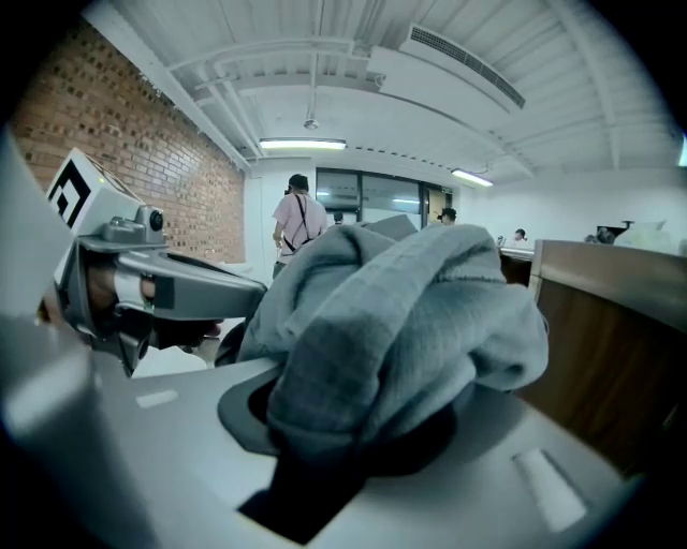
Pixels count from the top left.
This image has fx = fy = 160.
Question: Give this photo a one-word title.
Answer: Workspace

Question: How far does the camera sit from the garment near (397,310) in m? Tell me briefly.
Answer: That's 0.065 m.

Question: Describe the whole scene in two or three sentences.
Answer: A wide fisheye view shows a bundle of grey-blue cloth close to the camera, with a grey device bearing a black-and-white marker to its left. Behind it is a room with a brick wall on the left, white walls and a white ceiling with pipes and strip lights. A few people are in the background, including one in a pale pink top and dark cap seen from behind.

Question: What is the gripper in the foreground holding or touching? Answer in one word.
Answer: Fabric

